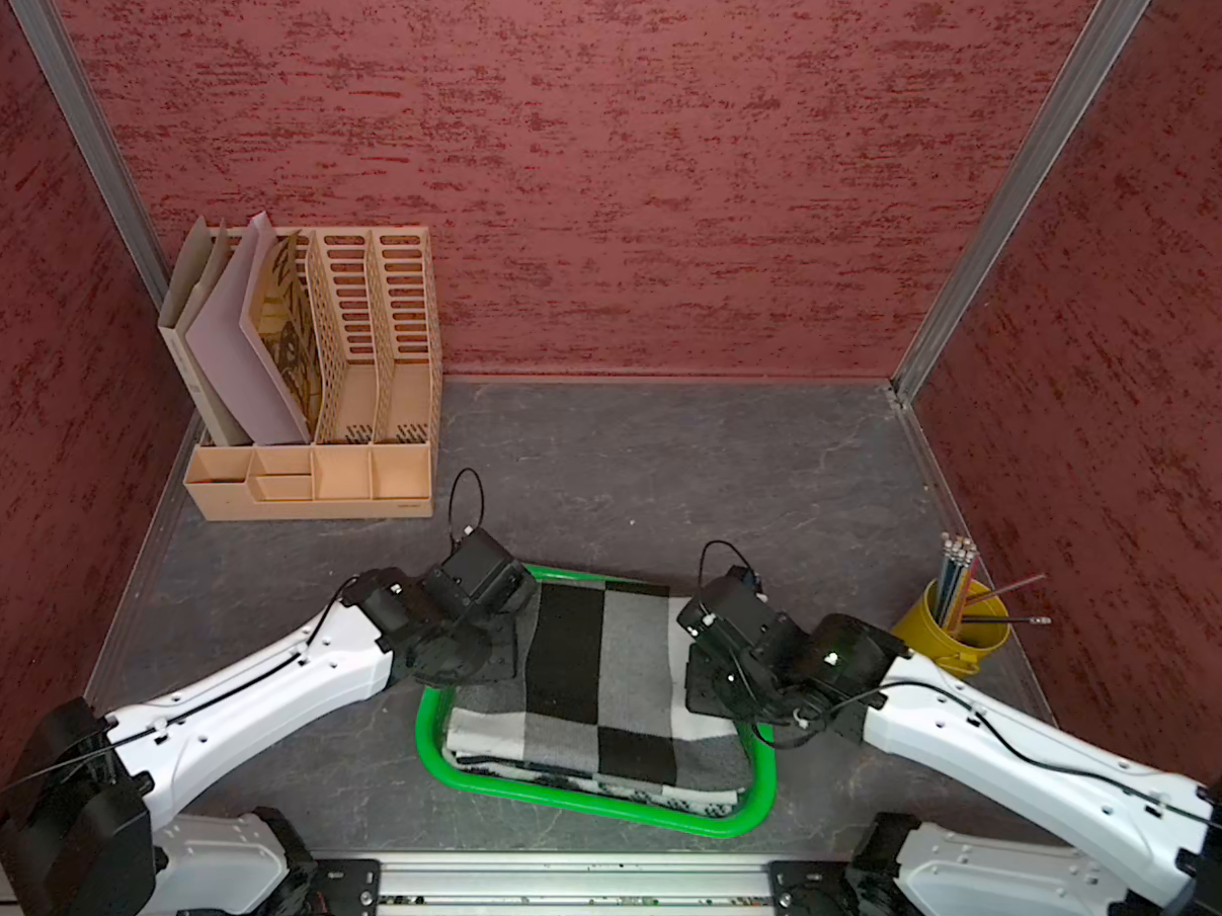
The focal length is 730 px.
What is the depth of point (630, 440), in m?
1.162
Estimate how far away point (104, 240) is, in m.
0.976
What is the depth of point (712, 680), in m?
0.705
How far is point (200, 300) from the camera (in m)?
0.902
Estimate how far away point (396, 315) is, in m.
1.164
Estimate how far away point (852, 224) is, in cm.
104.3
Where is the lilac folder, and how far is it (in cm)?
(250, 398), 104.3 cm
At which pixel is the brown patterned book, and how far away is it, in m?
(283, 311), 1.026 m
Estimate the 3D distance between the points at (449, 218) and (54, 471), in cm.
59.6
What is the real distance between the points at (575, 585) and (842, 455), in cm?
53.4
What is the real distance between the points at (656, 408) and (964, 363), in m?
0.467
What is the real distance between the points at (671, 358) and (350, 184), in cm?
58.1
